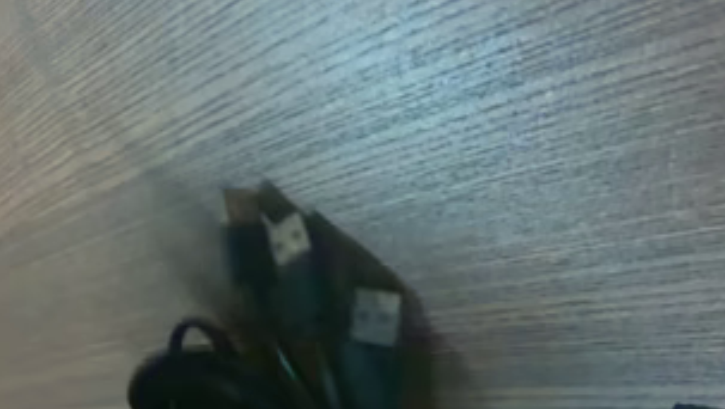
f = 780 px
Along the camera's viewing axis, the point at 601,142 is 0.152 m out.
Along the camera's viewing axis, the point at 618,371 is 0.163 m out.
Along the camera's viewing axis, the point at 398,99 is 0.179 m out.
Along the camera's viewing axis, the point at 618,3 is 0.142 m out.
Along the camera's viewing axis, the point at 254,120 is 0.211 m out.
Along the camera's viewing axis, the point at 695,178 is 0.143 m out.
